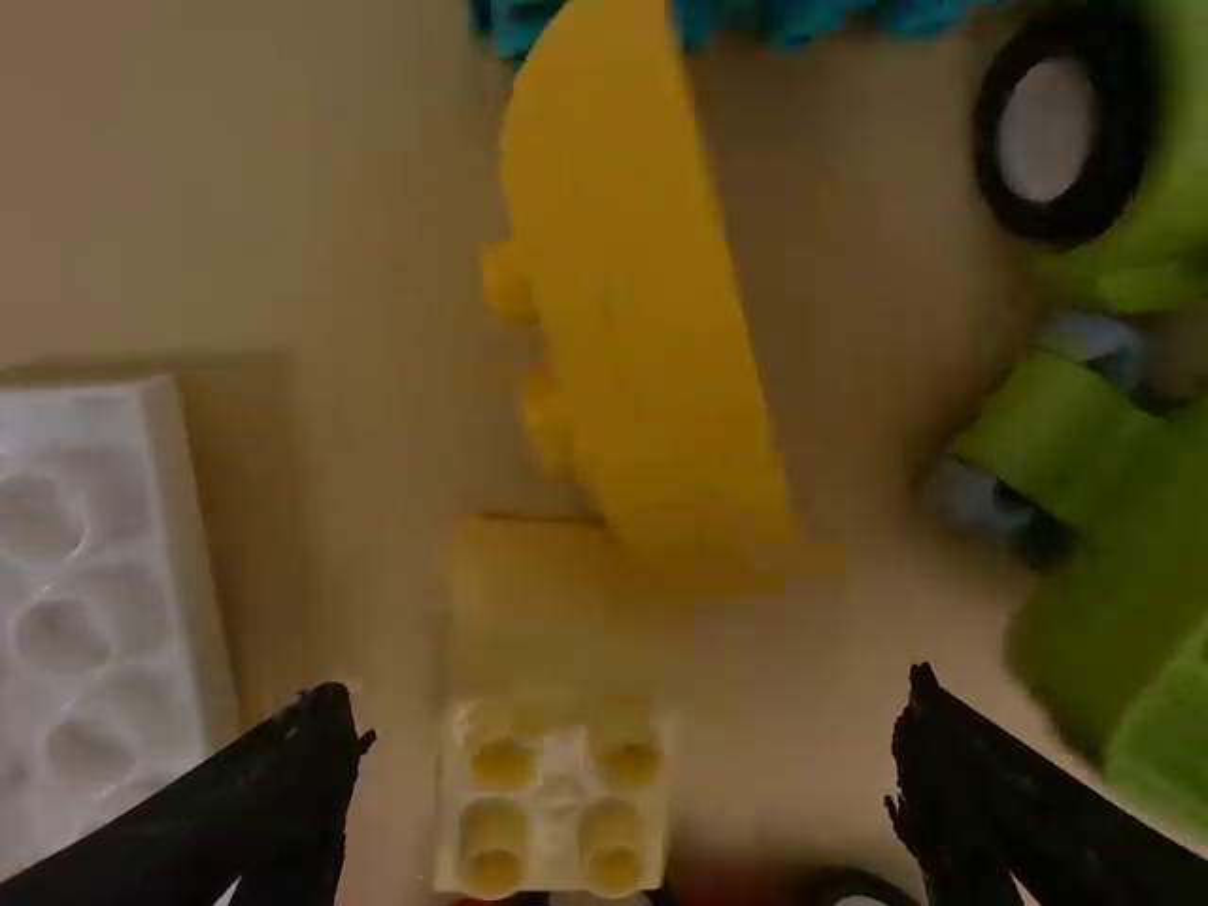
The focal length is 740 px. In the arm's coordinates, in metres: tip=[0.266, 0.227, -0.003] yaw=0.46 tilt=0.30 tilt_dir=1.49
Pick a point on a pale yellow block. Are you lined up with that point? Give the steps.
Pale yellow block: at (553, 803)
Spot straight below the gripper: (602, 655)
Offset right in the image ≈ -0.008 m
Offset up in the image ≈ -0.019 m
Image right, in the arm's axes = (cos(yaw), sin(yaw)) = (cos(0.46), sin(0.46)) = (0.896, 0.444)
Image up, in the arm's axes = (-sin(yaw), cos(yaw)) = (-0.444, 0.896)
Move = offset right × image right + offset up × image up = -0.008 × (0.896, 0.444) + (-0.019) × (-0.444, 0.896) = (0.001, -0.021) m
Target = tip + move = (0.266, 0.227) + (0.001, -0.021) = (0.267, 0.206) m
Distance to move = √(0.001² + (-0.021)²) = 0.021 m
Lined up (within 0.02 m)? 0.021 ≥ 0.02, so no
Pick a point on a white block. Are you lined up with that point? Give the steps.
White block: at (95, 603)
Spot straight below the gripper: (602, 655)
Offset right in the image ≈ -0.070 m
Offset up in the image ≈ 0.014 m
Image right, in the arm's axes = (cos(yaw), sin(yaw)) = (cos(0.46), sin(0.46)) = (0.896, 0.444)
Image up, in the arm's axes = (-sin(yaw), cos(yaw)) = (-0.444, 0.896)
Move = offset right × image right + offset up × image up = -0.070 × (0.896, 0.444) + 0.014 × (-0.444, 0.896) = (-0.069, -0.019) m
Target = tip + move = (0.266, 0.227) + (-0.069, -0.019) = (0.197, 0.208) m
Distance to move = √((-0.069)² + (-0.019)²) = 0.072 m
Lined up (within 0.02 m)? 0.072 ≥ 0.02, so no
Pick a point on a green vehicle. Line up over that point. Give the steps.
Green vehicle: at (1112, 529)
Spot straight below the gripper: (602, 655)
Offset right in the image ≈ 0.066 m
Offset up in the image ≈ 0.024 m
Image right, in the arm's axes = (cos(yaw), sin(yaw)) = (cos(0.46), sin(0.46)) = (0.896, 0.444)
Image up, in the arm's axes = (-sin(yaw), cos(yaw)) = (-0.444, 0.896)
Move = offset right × image right + offset up × image up = 0.066 × (0.896, 0.444) + 0.024 × (-0.444, 0.896) = (0.048, 0.051) m
Target = tip + move = (0.266, 0.227) + (0.048, 0.051) = (0.314, 0.278) m
Distance to move = √(0.048² + 0.051²) = 0.070 m
Already lined up (within 0.02 m)? 0.070 ≥ 0.02, so no
